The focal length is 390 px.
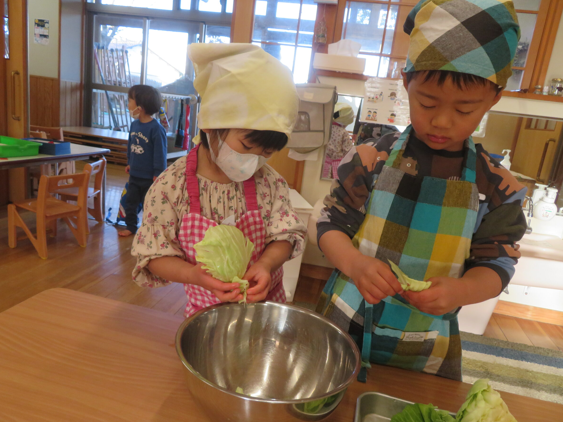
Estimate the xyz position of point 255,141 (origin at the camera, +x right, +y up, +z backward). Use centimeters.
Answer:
(-7, 18, -102)

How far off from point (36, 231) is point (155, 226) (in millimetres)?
3395

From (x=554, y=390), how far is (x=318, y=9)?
308 centimetres

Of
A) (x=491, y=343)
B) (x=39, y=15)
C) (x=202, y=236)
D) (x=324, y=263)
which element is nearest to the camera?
(x=202, y=236)

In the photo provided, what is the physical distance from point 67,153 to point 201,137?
3032 mm

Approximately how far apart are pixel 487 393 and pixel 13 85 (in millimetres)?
4710

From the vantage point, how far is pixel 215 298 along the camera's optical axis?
3.69ft

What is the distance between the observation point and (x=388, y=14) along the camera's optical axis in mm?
3044

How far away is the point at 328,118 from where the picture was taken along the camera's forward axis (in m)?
2.95

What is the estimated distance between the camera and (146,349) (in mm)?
838

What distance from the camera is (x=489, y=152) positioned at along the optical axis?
112 inches

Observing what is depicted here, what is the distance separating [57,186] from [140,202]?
90 centimetres

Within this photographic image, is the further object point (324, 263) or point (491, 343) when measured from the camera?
point (324, 263)

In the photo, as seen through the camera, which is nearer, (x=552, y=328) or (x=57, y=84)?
(x=552, y=328)

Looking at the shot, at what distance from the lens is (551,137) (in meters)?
2.82

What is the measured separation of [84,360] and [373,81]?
2.74m

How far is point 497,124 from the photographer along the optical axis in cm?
282

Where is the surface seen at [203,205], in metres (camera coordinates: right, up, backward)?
(-0.23, 0.02, -1.14)

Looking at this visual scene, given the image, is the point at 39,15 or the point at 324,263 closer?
the point at 324,263

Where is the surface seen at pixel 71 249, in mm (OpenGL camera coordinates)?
(-1872, -345, -3414)

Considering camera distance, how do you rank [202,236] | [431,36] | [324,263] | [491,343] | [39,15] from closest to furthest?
[431,36], [202,236], [491,343], [324,263], [39,15]

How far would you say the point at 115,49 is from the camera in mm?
7595

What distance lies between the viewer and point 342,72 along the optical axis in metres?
2.95
